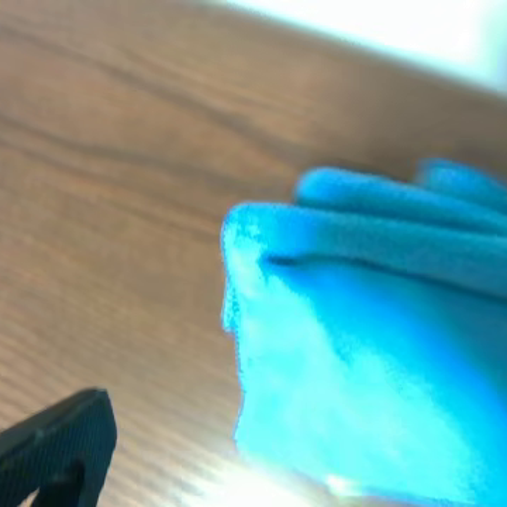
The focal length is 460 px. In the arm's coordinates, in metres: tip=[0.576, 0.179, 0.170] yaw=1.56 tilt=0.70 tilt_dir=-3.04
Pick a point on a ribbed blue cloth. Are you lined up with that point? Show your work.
Ribbed blue cloth: at (424, 310)
Where the gripper would land if it went straight down: (338, 390)
Error right in the picture ≈ 0.034 m
Error up in the picture ≈ 0.031 m
Picture right, in the arm's axes = (cos(yaw), sin(yaw)) = (cos(1.56), sin(1.56)) = (0.011, 1.000)
Picture up, in the arm's axes = (-sin(yaw), cos(yaw)) = (-1.000, 0.011)
Move = error right × picture right + error up × picture up = 0.034 × (0.011, 1.000) + 0.031 × (-1.000, 0.011) = (-0.031, 0.034) m
New position = tip + move = (0.576, 0.179) + (-0.031, 0.034) = (0.545, 0.213) m
Length of the move = √((-0.031)² + 0.034²) = 0.046 m
Lined up (within 0.02 m)? 0.046 ≥ 0.02, so no
